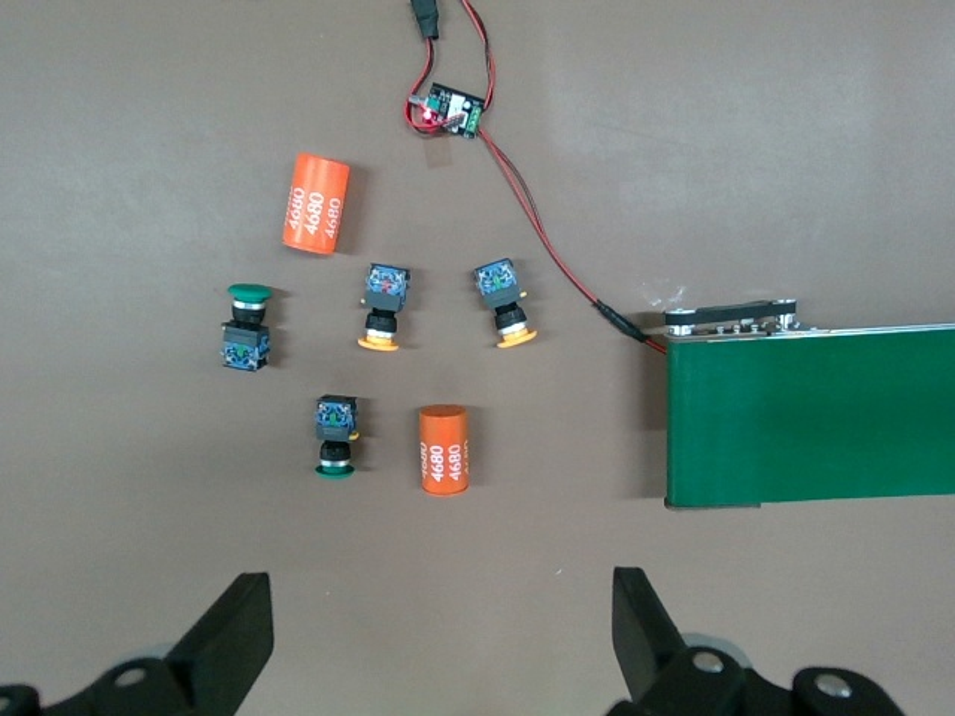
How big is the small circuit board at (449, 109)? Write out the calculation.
Real span ≈ 5.2 cm
Edges: (423, 101), (480, 120)
Span in the image = √((480 - 423)² + (120 - 101)²) = 60 px
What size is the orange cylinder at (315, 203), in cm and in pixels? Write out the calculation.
Real span ≈ 8.0 cm
Edges: (307, 251), (324, 158)
Span in the image = √((324 - 307)² + (251 - 158)²) = 95 px
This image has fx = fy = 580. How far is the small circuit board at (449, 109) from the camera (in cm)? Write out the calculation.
Distance = focal length × real span / span in the image = 580 × 5.2 / 60 = 50.3 cm
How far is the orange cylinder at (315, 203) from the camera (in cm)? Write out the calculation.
Distance = focal length × real span / span in the image = 580 × 8.0 / 95 = 48.8 cm
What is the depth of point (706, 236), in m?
0.531
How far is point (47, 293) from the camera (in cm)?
56.3
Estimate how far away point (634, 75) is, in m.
0.505
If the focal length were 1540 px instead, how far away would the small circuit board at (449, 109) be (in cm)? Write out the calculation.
Distance = focal length × real span / span in the image = 1540 × 5.2 / 60 = 133.5 cm
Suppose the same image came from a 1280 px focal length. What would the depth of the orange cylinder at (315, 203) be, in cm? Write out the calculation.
Distance = focal length × real span / span in the image = 1280 × 8.0 / 95 = 107.8 cm
